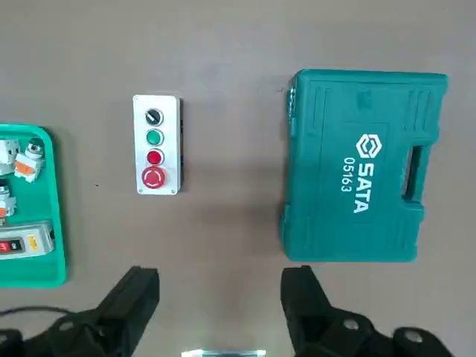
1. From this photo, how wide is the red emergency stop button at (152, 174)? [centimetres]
Approx. 3.8 cm
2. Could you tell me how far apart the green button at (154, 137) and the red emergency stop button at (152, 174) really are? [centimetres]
Approx. 6.1 cm
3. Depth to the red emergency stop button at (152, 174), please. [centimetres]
Approx. 48.6 cm
